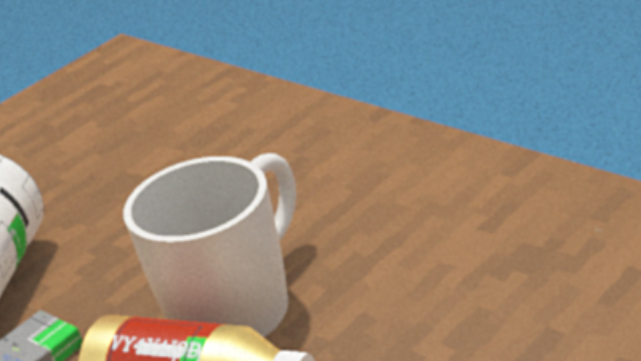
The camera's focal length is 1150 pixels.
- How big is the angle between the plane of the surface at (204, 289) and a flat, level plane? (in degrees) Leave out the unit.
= 87
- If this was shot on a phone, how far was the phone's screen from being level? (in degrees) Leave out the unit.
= 57
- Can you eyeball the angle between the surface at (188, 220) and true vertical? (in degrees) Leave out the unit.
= 3
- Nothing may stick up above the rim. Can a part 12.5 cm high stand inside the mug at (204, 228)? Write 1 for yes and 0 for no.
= 0
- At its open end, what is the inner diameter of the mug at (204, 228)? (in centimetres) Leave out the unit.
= 7.1
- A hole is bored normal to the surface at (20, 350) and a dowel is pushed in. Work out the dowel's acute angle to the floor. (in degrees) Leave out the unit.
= 90
